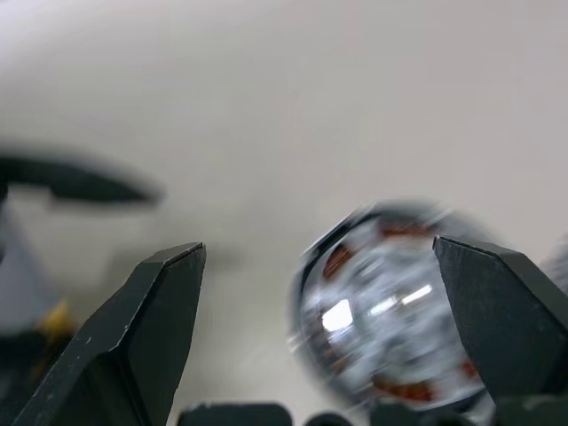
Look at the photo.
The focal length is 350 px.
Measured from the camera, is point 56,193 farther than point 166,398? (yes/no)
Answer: Yes
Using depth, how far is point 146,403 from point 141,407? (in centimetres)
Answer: Roughly 0.1 cm
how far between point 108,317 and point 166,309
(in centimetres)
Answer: Roughly 1.2 cm
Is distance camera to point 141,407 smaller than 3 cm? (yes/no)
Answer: No
